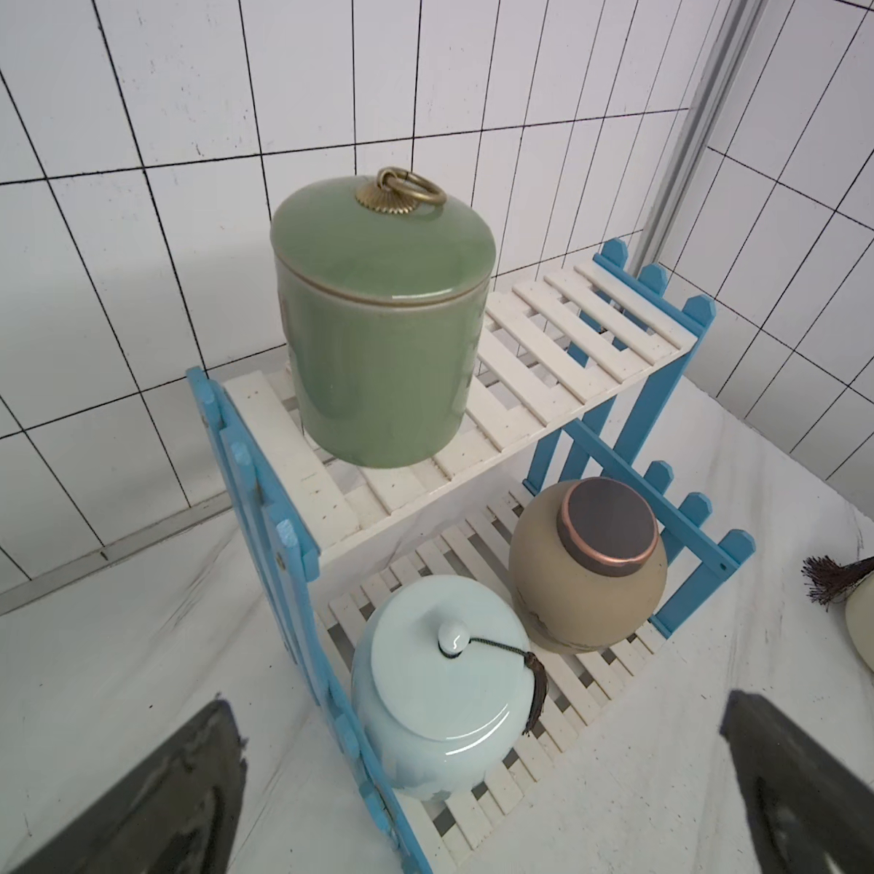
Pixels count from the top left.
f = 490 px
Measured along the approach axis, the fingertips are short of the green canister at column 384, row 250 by 104 mm.
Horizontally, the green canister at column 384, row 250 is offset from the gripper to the left.
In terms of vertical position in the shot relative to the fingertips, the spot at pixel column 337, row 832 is further down.
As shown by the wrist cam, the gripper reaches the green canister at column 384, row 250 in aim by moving up.
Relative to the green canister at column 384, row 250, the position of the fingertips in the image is lower.
